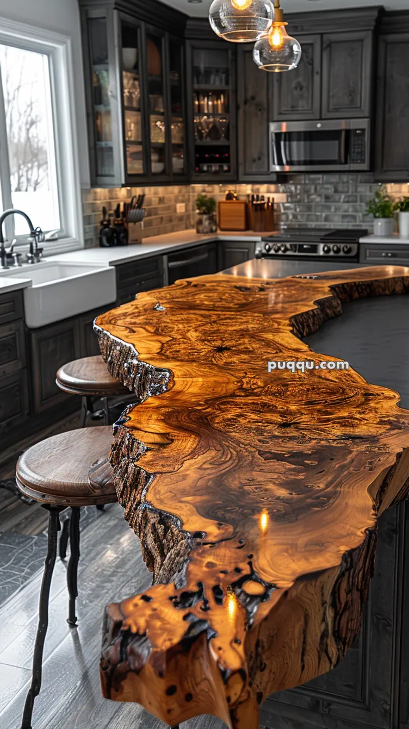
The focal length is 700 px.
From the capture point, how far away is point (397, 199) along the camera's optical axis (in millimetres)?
6648

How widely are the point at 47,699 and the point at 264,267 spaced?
249cm

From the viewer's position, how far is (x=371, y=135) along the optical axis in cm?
618

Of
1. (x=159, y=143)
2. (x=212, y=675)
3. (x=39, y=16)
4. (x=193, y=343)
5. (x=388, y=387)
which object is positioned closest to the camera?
(x=212, y=675)

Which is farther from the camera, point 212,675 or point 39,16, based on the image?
point 39,16

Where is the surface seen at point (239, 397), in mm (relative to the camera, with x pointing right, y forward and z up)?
(81, 1640, -77)

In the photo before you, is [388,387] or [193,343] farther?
[193,343]

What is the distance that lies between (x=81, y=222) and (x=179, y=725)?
4.25m

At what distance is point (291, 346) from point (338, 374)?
32 cm

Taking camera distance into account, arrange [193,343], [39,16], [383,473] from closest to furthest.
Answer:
1. [383,473]
2. [193,343]
3. [39,16]

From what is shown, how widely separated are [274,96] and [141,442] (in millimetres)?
5671

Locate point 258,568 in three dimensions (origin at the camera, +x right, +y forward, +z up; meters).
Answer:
(0.07, 0.94, -0.27)

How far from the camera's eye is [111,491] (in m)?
1.87

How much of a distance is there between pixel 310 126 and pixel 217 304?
4.00m

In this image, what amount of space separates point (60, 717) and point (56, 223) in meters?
4.10

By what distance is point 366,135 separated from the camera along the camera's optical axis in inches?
241

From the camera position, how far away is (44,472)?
199 centimetres

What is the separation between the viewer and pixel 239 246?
659 cm

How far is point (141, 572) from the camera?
272 cm

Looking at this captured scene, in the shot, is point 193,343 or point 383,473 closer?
point 383,473

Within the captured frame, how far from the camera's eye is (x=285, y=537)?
3.34 ft

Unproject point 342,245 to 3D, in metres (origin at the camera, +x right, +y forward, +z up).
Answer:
(1.21, 6.07, 1.04)

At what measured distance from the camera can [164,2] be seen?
5728 millimetres
